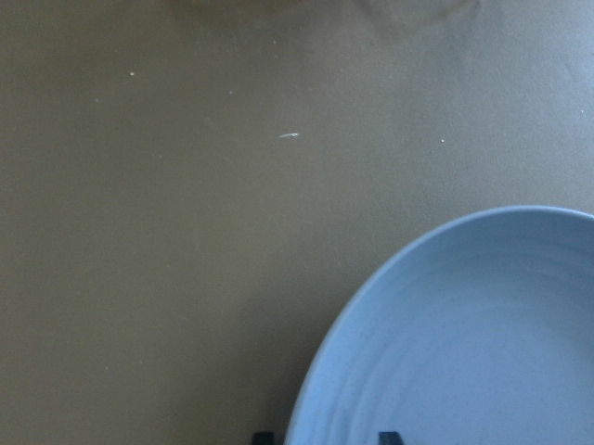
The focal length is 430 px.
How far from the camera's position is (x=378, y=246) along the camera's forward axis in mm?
189

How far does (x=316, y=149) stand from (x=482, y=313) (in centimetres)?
10.2

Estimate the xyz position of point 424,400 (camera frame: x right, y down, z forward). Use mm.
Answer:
(51, 71, 175)

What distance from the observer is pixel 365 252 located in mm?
187

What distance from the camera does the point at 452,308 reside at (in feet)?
0.610

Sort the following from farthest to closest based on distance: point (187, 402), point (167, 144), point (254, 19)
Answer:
1. point (254, 19)
2. point (167, 144)
3. point (187, 402)

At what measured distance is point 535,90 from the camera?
0.761 feet

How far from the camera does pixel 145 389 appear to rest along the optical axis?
15.5cm

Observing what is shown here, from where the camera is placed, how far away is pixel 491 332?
7.39 inches

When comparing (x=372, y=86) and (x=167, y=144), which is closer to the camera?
(x=167, y=144)

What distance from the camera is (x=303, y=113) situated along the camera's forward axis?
196 millimetres

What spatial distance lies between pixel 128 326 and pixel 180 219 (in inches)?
1.76

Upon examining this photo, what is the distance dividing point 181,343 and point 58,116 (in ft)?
0.334

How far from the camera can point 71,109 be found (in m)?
0.173

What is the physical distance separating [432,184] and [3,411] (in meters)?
0.192

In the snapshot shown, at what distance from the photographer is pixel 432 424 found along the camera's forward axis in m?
0.173

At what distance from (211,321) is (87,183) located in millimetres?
72

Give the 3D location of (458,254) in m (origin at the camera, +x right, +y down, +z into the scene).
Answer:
(0.070, 0.013, 0.187)

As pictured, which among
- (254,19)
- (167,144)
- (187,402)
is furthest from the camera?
(254,19)

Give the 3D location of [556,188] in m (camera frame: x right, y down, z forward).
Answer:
(0.132, -0.019, 0.220)

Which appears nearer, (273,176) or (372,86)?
(273,176)

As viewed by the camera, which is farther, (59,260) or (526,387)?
(526,387)

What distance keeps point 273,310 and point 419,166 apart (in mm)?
97
